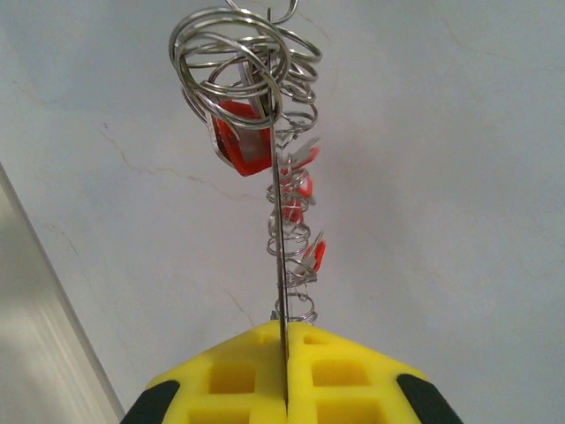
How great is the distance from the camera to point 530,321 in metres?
0.244

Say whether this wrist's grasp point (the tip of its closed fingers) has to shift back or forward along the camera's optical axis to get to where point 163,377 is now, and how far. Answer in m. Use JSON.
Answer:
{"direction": "back", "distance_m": 0.027}

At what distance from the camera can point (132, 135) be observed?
0.371 metres

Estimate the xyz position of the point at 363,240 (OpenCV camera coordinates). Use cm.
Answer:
(6.6, 2.4, 28.5)

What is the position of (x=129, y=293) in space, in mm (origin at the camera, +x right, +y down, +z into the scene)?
(-193, 103, 434)

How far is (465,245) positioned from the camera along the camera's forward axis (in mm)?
252

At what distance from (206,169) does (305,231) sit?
0.117 metres

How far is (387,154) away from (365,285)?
0.363ft

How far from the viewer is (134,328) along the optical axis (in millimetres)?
445

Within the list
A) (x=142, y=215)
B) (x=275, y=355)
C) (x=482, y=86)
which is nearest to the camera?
(x=275, y=355)

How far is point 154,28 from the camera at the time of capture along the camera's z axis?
328mm

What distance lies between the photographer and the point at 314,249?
306mm

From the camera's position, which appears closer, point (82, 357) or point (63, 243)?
point (63, 243)

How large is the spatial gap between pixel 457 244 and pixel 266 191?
0.161 metres

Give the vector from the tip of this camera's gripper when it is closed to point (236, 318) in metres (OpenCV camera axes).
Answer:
(-0.051, 0.077, 0.271)

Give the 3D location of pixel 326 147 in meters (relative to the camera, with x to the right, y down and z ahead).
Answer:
(0.035, -0.051, 0.281)

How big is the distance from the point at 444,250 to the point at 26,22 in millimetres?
514

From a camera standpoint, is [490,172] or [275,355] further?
[490,172]

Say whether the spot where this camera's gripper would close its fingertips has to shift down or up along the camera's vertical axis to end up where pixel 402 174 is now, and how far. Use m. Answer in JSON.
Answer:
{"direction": "up", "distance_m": 0.063}

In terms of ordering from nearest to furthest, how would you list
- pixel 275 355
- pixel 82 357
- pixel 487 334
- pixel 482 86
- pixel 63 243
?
pixel 275 355 < pixel 482 86 < pixel 487 334 < pixel 63 243 < pixel 82 357

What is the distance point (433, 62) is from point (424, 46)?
0.013 m

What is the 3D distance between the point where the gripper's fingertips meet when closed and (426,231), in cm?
20.1

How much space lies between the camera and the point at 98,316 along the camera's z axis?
1.558 feet

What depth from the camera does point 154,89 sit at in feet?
1.132

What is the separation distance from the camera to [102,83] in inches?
14.72

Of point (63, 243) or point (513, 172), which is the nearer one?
point (513, 172)

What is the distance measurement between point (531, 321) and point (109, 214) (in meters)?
0.430
